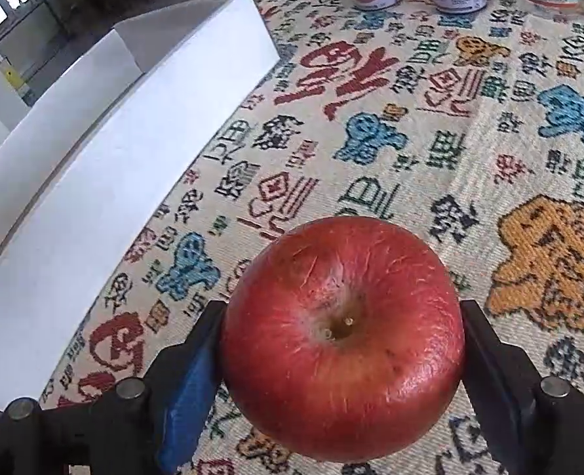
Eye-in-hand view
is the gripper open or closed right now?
it's open, with its fingers spread to either side of the fruit.
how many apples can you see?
there's just one apple.
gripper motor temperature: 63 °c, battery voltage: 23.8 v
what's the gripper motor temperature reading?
the gripper motor is at 63 °c.
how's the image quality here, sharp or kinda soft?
a bit soft and grainy
Between the red apple located at x=344, y=349 and point x=223, y=134, which is further from where the shot was taken?
point x=223, y=134
